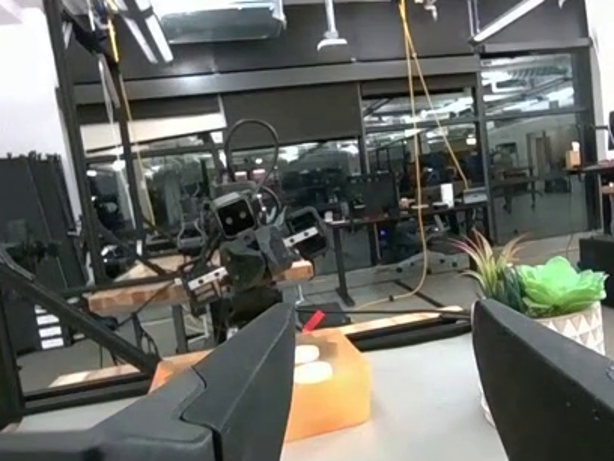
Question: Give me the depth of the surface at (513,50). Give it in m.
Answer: 4.785 m.

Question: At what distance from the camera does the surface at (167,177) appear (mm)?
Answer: 4326 mm.

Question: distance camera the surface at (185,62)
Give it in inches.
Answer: 177.2 in.

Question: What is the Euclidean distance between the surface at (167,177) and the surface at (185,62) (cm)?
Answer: 105.8 cm.

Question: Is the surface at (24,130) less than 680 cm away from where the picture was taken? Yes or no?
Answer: Yes.

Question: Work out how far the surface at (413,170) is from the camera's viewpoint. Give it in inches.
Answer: 178.1 in.

